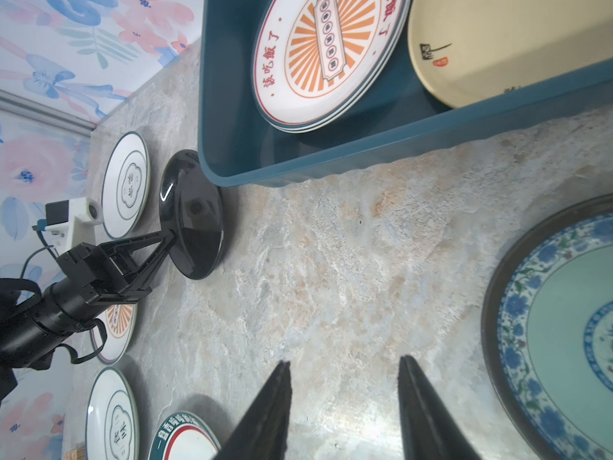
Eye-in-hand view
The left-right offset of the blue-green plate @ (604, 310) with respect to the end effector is 14.7 centimeters to the right.
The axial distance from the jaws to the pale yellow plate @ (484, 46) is 15.5 centimeters.
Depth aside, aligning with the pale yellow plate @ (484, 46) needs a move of 9.9 centimeters to the right and 11.5 centimeters up.
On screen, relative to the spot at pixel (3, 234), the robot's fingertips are lower.
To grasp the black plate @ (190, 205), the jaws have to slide left.
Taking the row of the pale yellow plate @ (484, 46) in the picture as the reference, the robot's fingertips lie below it.
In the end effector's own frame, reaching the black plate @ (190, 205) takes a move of 19.7 centimeters to the left, 3.4 centimeters down and 24.6 centimeters forward.
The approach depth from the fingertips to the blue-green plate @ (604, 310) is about 4.9 centimeters.
